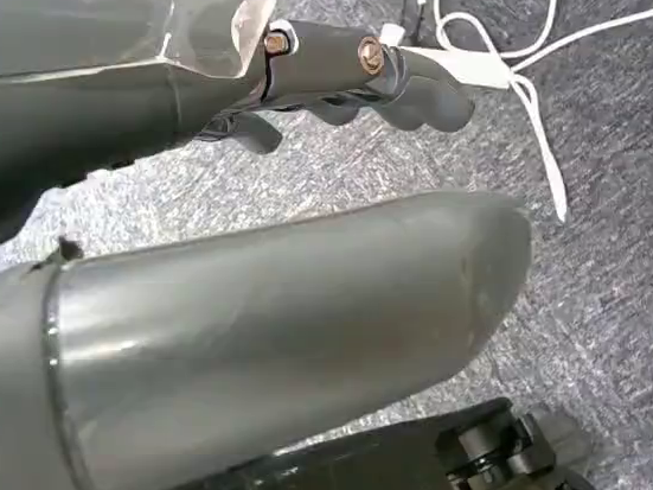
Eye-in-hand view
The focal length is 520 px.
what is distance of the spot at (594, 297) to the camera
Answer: 55.8 cm.
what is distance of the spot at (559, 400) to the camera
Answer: 55.5 cm.
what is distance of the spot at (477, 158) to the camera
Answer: 66.8 cm.
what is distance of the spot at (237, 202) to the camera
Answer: 87.2 cm.
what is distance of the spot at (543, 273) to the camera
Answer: 59.4 cm.
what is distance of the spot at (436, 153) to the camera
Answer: 70.2 cm.
